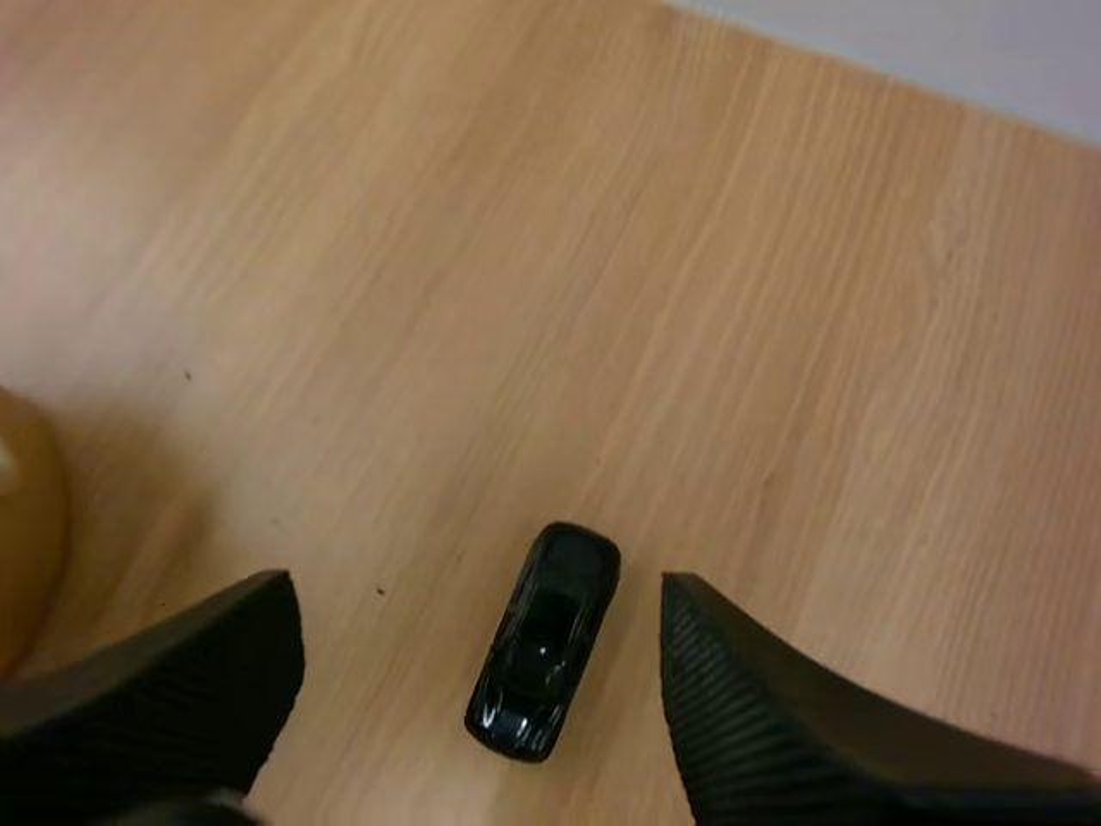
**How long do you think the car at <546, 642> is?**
around 6.6 cm

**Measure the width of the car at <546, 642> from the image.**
around 2.7 cm

